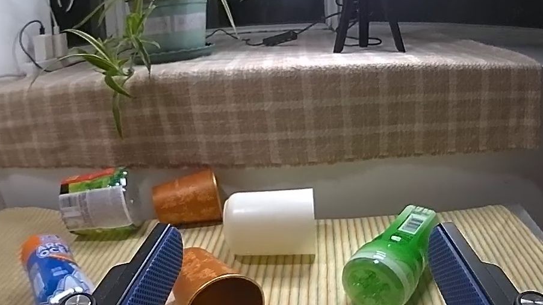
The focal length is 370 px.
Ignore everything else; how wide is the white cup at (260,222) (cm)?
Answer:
roughly 9.4 cm
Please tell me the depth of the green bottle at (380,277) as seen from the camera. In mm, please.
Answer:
Estimated at 287 mm.
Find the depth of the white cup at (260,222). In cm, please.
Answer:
About 36.6 cm.
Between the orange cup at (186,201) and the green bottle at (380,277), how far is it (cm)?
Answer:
Estimated: 25.6 cm.
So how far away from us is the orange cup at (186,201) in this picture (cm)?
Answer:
I'd say 43.1 cm.
